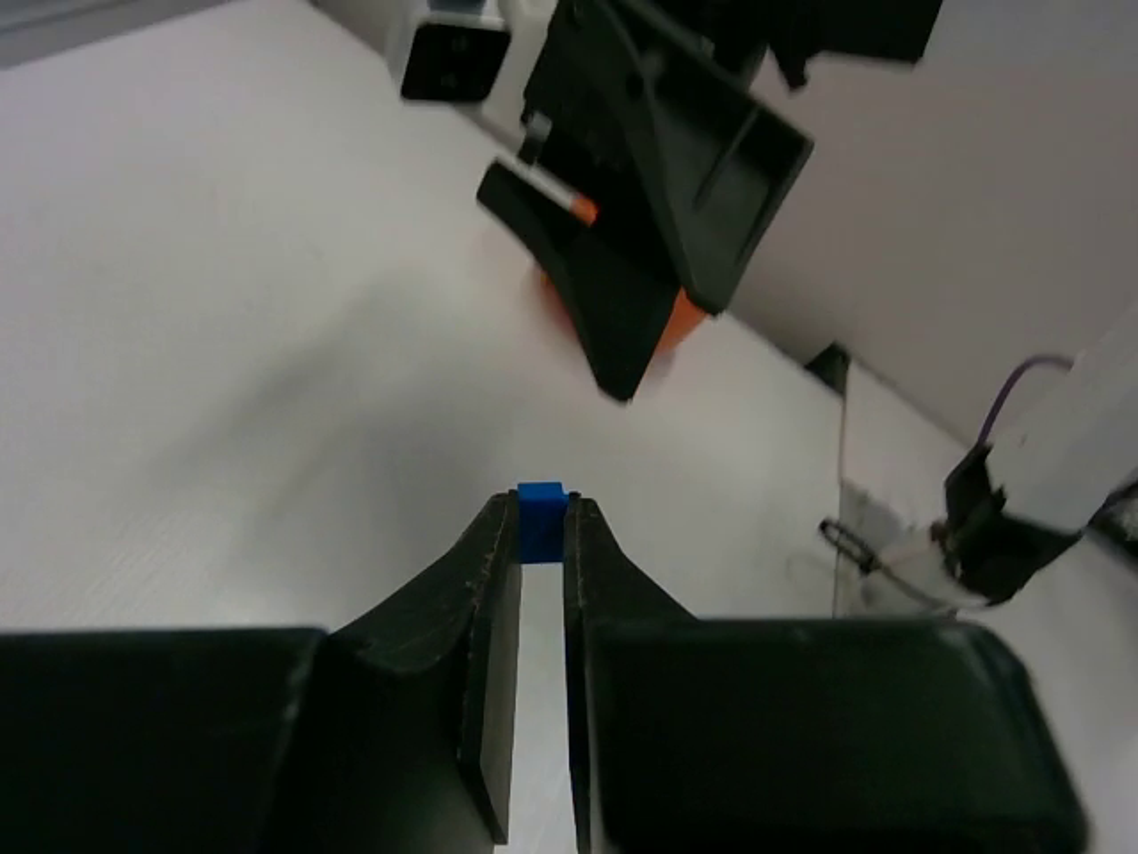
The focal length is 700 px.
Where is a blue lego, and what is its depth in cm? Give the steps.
Position in the image: (543, 502)
Edges: (543, 483), (543, 561)
Apparent span = 561 − 483 = 78 px
True span ≈ 1.7 cm
Distance = focal length × true span / apparent span = 700 × 1.7 / 78 = 15.3 cm
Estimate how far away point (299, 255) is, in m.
0.482
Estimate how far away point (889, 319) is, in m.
0.762
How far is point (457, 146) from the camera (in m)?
0.652
